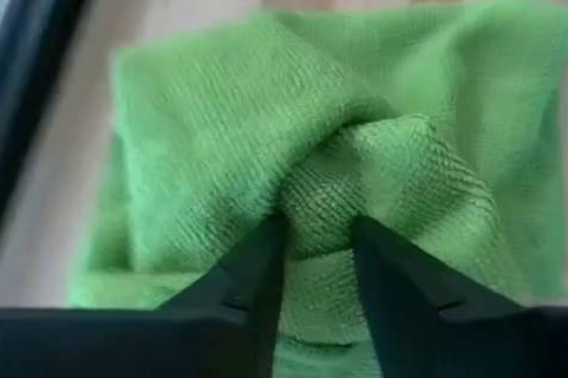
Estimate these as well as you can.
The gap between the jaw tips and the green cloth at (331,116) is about 3.5 centimetres.
